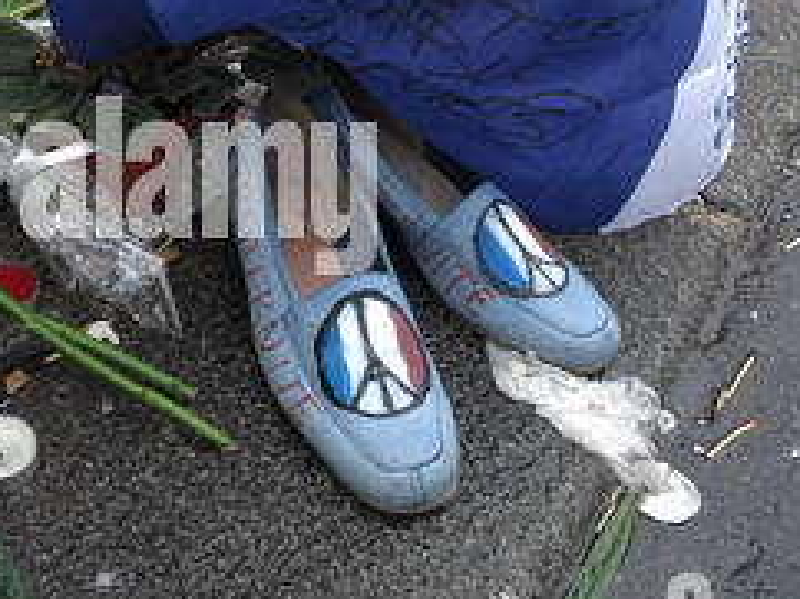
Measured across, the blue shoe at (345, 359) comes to 8.6 cm.
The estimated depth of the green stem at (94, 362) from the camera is 92.2 cm.
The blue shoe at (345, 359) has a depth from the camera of 92.3 cm.
